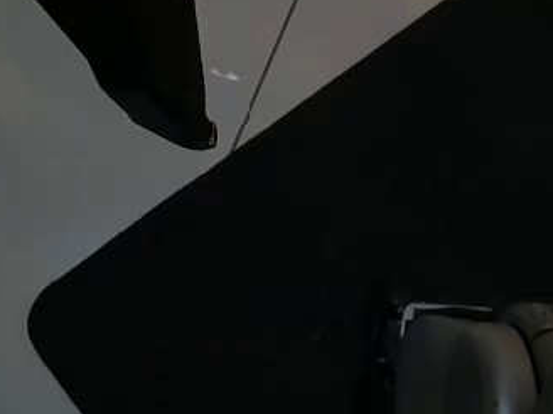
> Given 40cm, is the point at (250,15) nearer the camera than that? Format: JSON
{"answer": false}
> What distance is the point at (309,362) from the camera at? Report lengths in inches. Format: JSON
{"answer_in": 22.9}
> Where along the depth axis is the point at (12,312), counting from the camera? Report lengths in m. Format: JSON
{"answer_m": 0.598}
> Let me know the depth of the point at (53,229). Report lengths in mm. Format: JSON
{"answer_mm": 618}
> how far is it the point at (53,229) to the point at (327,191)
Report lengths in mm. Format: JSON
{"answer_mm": 248}
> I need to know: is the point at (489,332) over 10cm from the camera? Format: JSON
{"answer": true}
